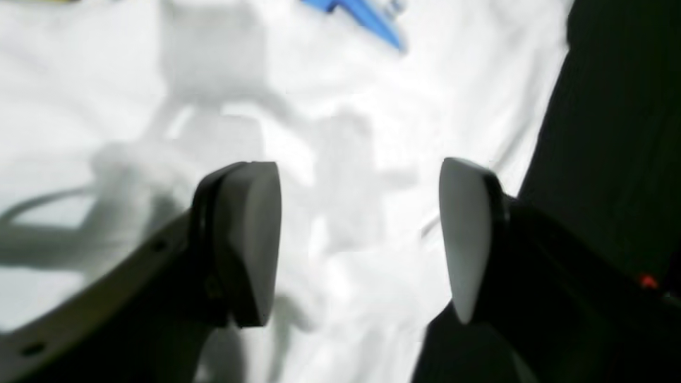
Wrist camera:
Relative to the camera, the point at x=535, y=5 sits at a depth of 281 millimeters.
Relative to the camera, the point at x=56, y=57 sits at a depth of 150 millimeters.
In camera coordinates, the point at x=49, y=276 has a depth of 157 millimeters.
From the camera's viewpoint, the closer of the point at x=2, y=225 and the point at x=326, y=175 is the point at x=2, y=225.
From the lens, the point at x=300, y=195 is about 209 millimeters away.
